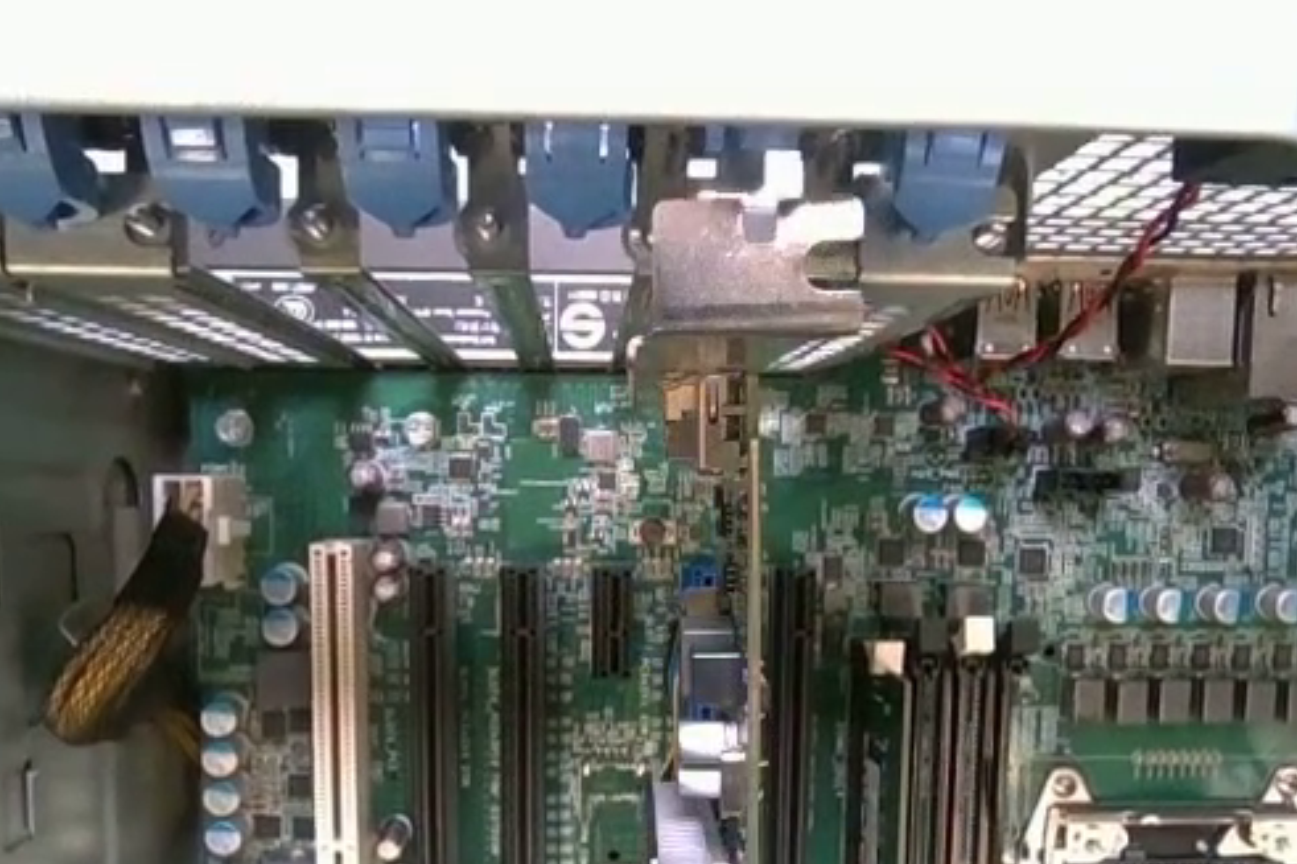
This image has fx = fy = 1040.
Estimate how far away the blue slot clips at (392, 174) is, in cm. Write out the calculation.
Real size: about 1.1 cm
Edge pixels: (348, 181), (450, 166)
Apparent size = sqrt((450 - 348)^2 + (181 - 166)^2) = 103 px
Depth = focal length * real size / apparent size = 1040 * 1.1 / 103 = 11.1 cm
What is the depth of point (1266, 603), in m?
0.240
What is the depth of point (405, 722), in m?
0.239
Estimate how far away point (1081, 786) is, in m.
0.247
